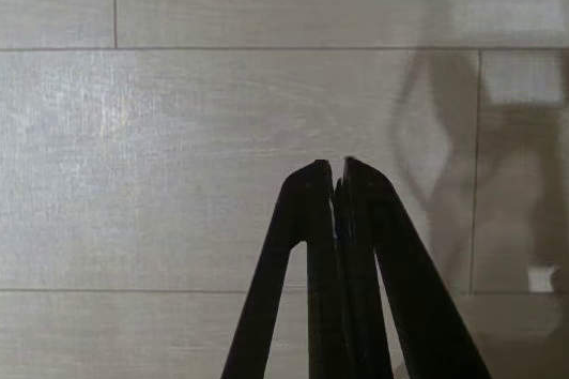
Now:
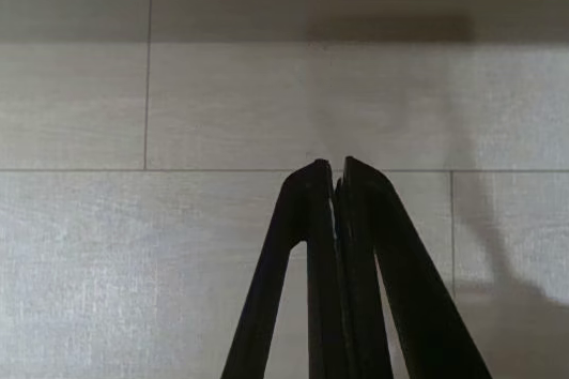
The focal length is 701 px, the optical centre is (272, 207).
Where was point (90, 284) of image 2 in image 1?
[61, 183]
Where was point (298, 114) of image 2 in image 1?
out of view
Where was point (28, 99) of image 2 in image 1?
out of view
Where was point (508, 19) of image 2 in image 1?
out of view
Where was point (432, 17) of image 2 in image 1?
out of view
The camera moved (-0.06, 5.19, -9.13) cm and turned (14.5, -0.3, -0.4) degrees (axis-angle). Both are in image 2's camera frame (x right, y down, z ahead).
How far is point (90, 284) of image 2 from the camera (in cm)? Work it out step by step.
Same point in image 1: (61, 183)
Lens distortion: small
With the camera's turn undone = (61, 183) rotated by (-14.5, 0.3, 0.4) degrees = (60, 361)
Shift in y = 361 − 284 = 77 px
Pixels from centre = 361 − 207 = 154 px
Depth = (focal length × move down − pixels from centre × move ahead) ÷ shift = (701 × 5.19 − 154 × (-9.13)) ÷ 77 = (3638.19 − (-1406.02)) ÷ 77 = 5044.21 ÷ 77 = 65.5 cm
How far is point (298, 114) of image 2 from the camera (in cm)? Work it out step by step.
Same point in image 1: out of view, so can't triangulate
Estimated depth ≈ 65.7 cm
